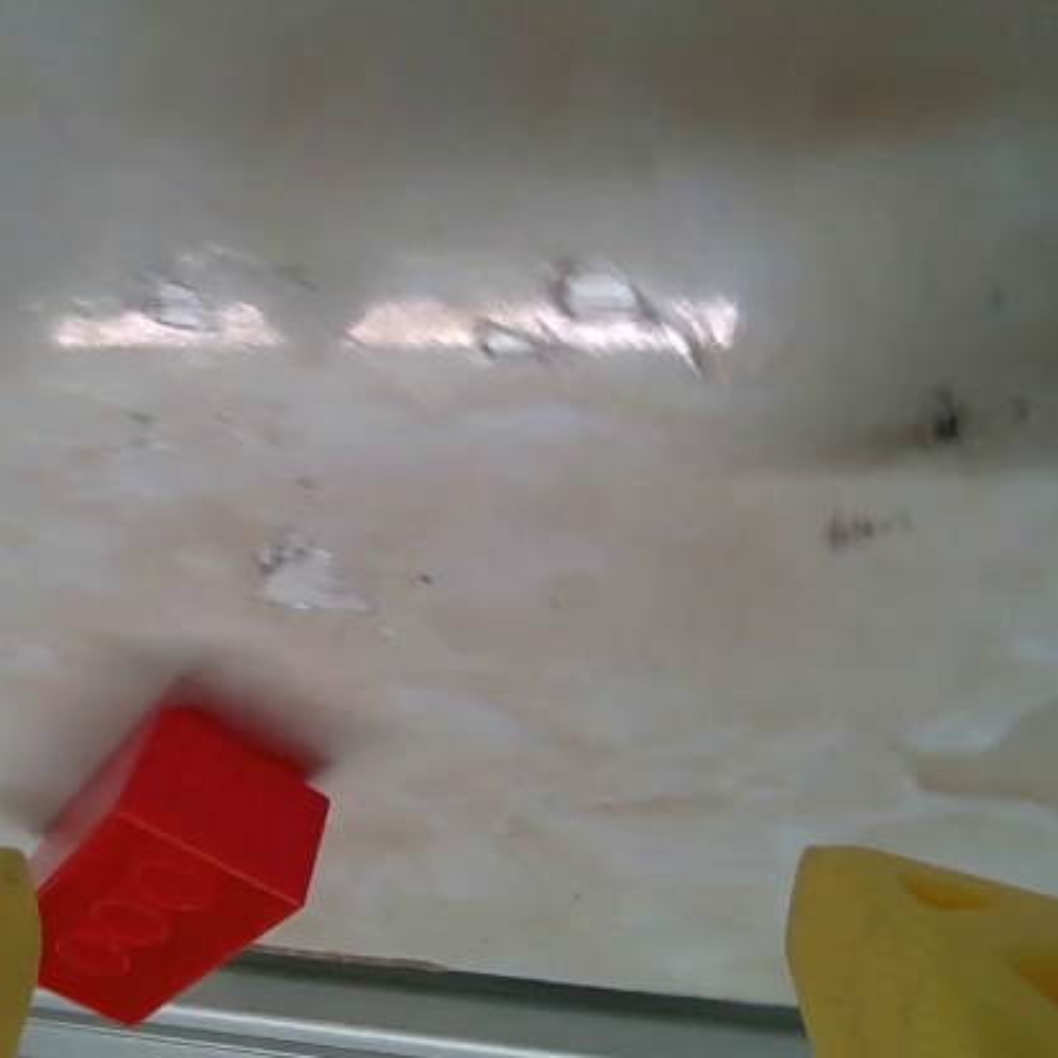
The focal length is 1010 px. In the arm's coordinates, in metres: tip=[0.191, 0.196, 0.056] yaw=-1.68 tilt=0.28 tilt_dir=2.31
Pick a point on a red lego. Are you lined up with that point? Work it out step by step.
Red lego: pixel (182, 852)
Where the gripper would land: (480, 559)
Error right in the picture ~ -0.038 m
Error up in the picture ~ -0.040 m
Picture right, in the arm's axes = (cos(yaw), sin(yaw)) = (cos(-1.68), sin(-1.68)) = (-0.109, -0.994)
Picture up, in the arm's axes = (-sin(yaw), cos(yaw)) = (0.994, -0.109)
Move = error right * picture right + error up * picture up = -0.038 * (-0.109, -0.994) + (-0.040) * (0.994, -0.109) = (-0.036, 0.042) m
Goal = tip + move = (0.191, 0.196) + (-0.036, 0.042) = (0.155, 0.238) m
Length of the move = sqrt((-0.036)**2 + 0.042**2) = 0.055 m
Lined up (within 0.02 m)? 0.055 >= 0.02, so no
